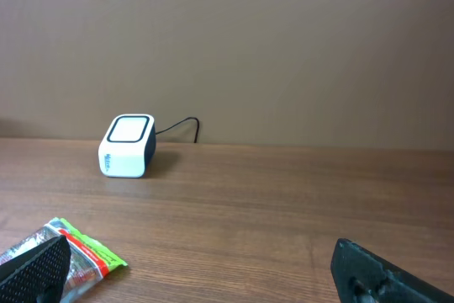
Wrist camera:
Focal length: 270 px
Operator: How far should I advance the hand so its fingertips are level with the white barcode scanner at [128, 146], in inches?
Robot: The white barcode scanner at [128, 146] is 15.1 inches ahead.
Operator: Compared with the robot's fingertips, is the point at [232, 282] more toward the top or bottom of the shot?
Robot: The point at [232, 282] is closer to the bottom edge than the robot's fingertips.
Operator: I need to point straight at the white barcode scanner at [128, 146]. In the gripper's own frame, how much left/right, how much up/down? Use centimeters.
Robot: In gripper coordinates, pointing the fingers straight at the white barcode scanner at [128, 146] calls for a shift of 13.5 centimeters left and 12.8 centimeters down.
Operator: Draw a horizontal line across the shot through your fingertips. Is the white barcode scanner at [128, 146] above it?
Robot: Yes.
